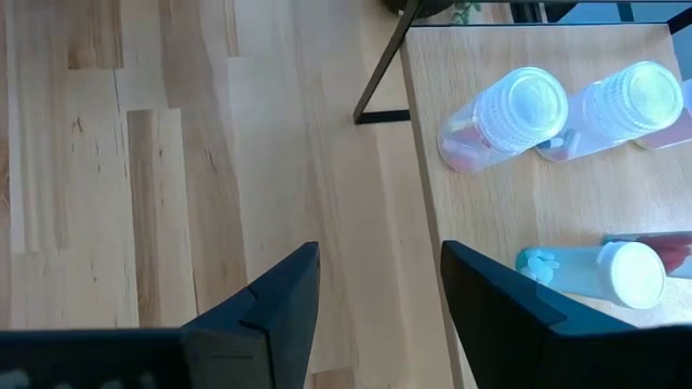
Q1. how wide the white cap seen at x=630, y=265 is (cm)? A rough figure will do.
A1. 3 centimeters.

Q2. Give me the depth of the white cap seen at x=630, y=265. Measure in cm. A rough figure will do.
A2. 14 centimeters.

